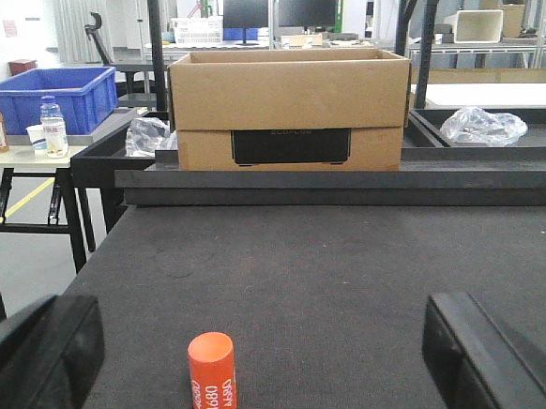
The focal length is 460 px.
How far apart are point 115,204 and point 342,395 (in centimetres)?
112.6

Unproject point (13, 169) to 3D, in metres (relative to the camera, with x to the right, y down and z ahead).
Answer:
(-0.848, -0.116, 1.510)

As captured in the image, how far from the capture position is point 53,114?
1364mm

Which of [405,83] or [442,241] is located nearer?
[442,241]

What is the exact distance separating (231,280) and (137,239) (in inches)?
9.08

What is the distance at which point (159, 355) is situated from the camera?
0.567 m

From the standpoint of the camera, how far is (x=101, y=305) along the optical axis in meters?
0.664

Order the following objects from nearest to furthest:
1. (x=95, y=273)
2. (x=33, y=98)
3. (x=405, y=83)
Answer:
(x=95, y=273), (x=405, y=83), (x=33, y=98)

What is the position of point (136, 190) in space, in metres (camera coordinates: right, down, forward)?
(-0.280, -0.028, 0.951)

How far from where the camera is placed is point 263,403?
0.497 meters

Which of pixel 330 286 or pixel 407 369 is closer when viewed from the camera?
pixel 407 369

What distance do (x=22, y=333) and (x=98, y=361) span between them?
2.2 cm

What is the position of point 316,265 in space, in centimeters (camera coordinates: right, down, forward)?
(7.0, 9.6, 74.7)

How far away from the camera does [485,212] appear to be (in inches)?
36.31

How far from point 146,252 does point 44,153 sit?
84.6cm

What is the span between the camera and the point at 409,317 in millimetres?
627

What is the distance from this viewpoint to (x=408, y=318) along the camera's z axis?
62.7 cm

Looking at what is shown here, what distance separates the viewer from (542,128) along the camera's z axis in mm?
1829

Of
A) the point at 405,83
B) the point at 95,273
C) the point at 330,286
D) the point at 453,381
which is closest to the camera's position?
the point at 453,381

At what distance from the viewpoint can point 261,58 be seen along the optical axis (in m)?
1.033

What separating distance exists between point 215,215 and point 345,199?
0.871 feet

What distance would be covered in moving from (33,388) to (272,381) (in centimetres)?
47.9

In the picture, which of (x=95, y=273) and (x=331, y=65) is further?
(x=331, y=65)
